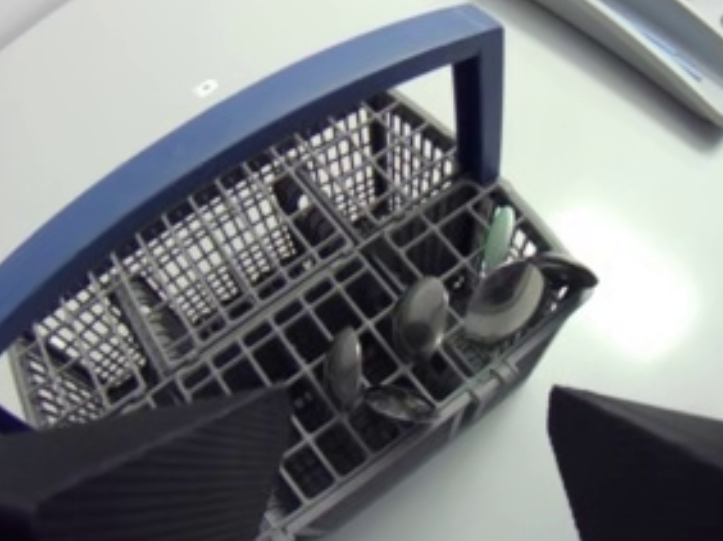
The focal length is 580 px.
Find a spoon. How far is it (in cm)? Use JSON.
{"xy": [424, 306], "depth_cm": 19.9}
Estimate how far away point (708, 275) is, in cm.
35.9
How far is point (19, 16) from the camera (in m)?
0.489
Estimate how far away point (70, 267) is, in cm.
12.0
